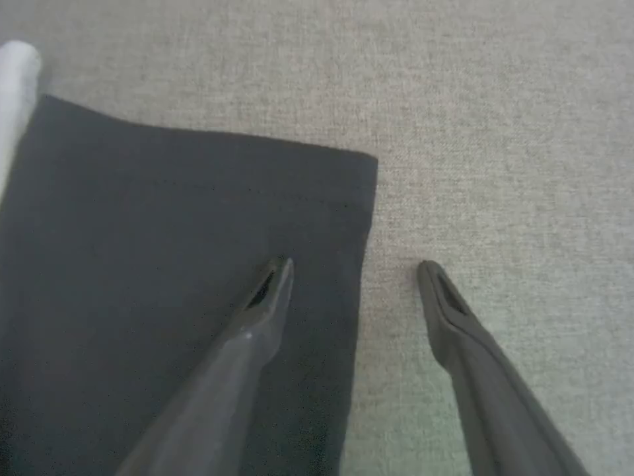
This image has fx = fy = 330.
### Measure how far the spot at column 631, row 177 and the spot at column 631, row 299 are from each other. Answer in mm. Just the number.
50

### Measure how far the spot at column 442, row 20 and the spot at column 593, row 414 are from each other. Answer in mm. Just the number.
164

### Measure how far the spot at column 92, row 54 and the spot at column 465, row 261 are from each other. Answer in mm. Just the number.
156

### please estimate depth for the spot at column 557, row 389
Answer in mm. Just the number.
107

